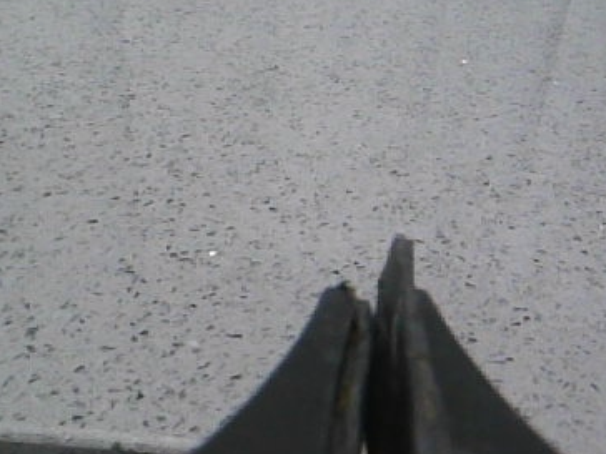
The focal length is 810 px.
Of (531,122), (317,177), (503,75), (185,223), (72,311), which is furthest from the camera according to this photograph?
(503,75)

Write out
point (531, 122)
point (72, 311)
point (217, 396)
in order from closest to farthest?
1. point (217, 396)
2. point (72, 311)
3. point (531, 122)

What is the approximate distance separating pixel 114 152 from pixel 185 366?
10.9 centimetres

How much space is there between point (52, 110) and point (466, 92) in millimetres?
171

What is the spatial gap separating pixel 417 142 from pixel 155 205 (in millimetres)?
105

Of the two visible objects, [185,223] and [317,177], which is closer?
[185,223]

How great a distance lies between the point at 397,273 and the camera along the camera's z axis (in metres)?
0.12

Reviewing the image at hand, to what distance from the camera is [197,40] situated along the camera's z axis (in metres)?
0.38

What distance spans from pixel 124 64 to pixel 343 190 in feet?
0.43

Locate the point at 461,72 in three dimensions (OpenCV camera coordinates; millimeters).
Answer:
(74, -72, 374)

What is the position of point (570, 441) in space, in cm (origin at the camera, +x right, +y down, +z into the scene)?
(6.3, 5.0, 19.2)

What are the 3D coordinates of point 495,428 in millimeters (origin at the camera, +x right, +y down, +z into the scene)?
(19, 19, 80)

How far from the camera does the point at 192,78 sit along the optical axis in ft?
1.14

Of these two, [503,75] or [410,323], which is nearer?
[410,323]

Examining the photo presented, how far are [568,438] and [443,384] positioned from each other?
11.9cm

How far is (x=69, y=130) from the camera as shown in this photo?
0.990 ft

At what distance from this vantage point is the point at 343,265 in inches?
9.59

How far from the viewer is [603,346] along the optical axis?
0.719 feet

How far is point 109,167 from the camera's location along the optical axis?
0.925 ft

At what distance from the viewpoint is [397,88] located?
1.156 feet

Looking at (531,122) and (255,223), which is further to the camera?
(531,122)

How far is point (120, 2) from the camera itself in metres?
0.41

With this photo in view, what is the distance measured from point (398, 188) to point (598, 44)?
0.20 meters
